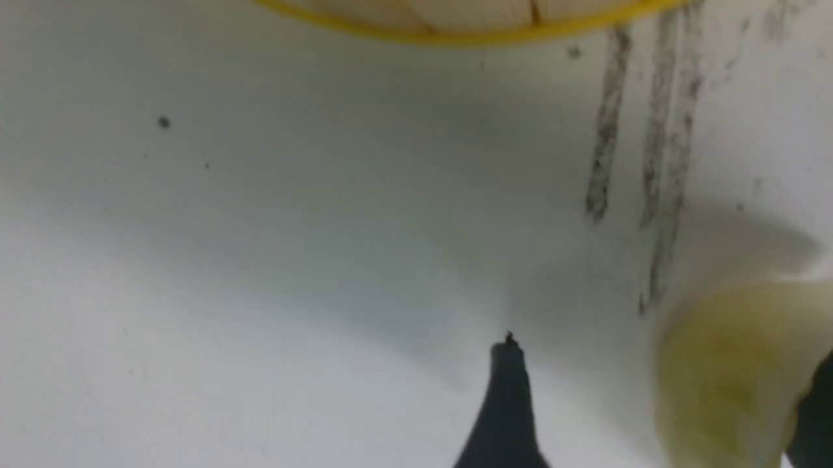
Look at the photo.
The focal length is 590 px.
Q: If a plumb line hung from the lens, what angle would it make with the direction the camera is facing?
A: 17°
